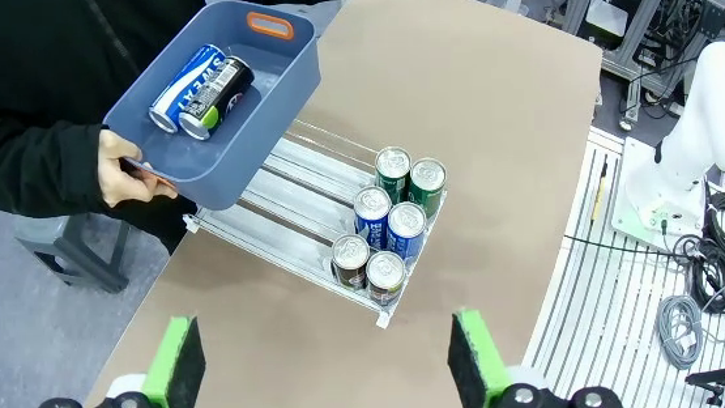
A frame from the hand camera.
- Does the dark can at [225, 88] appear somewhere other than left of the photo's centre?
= no
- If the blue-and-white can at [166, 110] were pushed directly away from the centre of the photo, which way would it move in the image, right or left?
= left
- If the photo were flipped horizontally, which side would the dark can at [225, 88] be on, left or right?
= right
